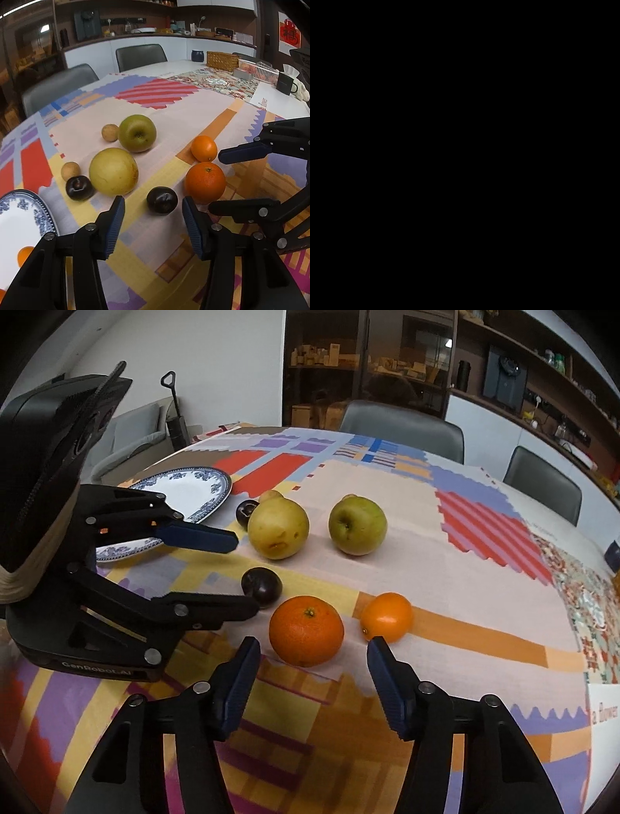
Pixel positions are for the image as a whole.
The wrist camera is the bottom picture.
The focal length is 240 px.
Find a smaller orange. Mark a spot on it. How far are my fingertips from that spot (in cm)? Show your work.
Where the fingertips would meet: at (315, 643), depth: about 12.9 cm
Smaller orange: at (387, 616), depth: about 13.1 cm
Ahead = object depth - fingertip depth = 13.1 - 12.9 = 0.2 cm
Right of the fingertips: about 4.1 cm
Down from the fingertips: about -1.4 cm
Total distance = sqrt(ahead^2 + right^2 + down^2) = sqrt(0.2^2 + 4.1^2 + (-1.4)^2) = 4.3 cm
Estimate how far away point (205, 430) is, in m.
1.571
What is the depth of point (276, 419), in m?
1.401
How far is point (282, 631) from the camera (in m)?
0.119
